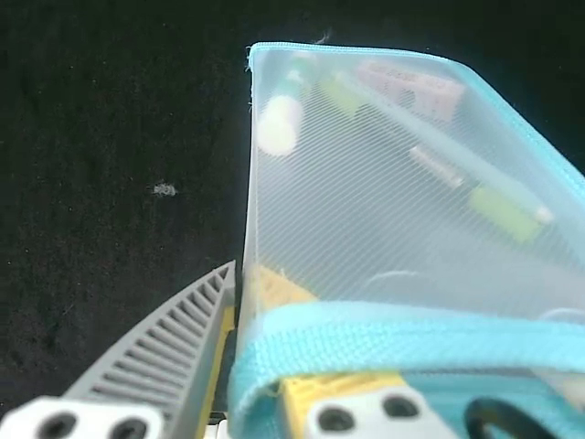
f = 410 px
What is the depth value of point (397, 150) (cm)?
24cm

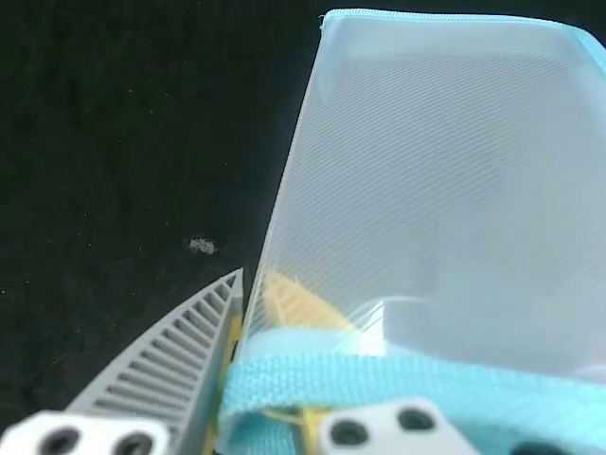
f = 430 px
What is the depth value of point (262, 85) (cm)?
24cm

